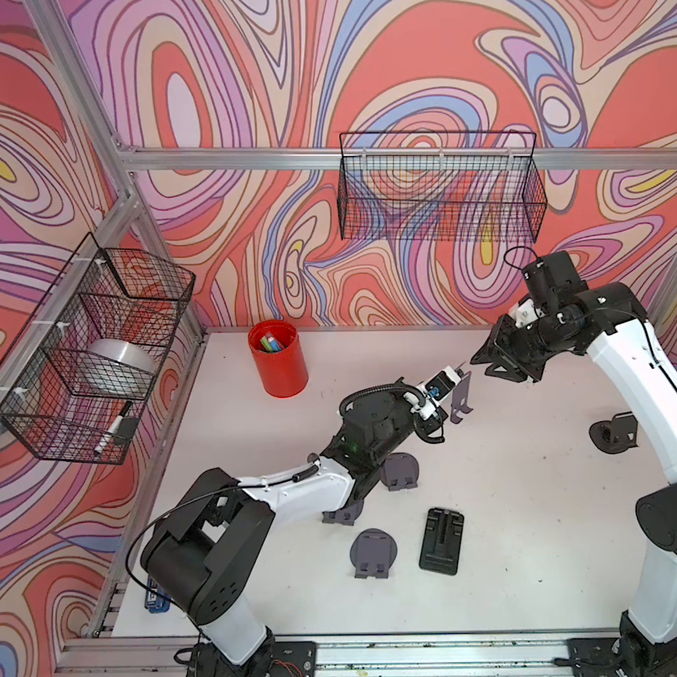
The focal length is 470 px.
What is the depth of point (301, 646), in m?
0.76
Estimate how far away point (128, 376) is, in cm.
72.6
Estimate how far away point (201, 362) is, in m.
1.16
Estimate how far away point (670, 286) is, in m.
1.15
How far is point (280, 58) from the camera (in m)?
0.81
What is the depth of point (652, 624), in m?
0.63
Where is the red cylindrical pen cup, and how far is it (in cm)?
(276, 346), 104.8 cm
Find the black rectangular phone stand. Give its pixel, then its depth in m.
(440, 548), 0.853 m
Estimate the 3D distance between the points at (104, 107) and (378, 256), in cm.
57.7
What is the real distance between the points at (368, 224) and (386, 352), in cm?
33.2
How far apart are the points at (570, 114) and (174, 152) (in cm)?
75.0
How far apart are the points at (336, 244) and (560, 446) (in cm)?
67.3
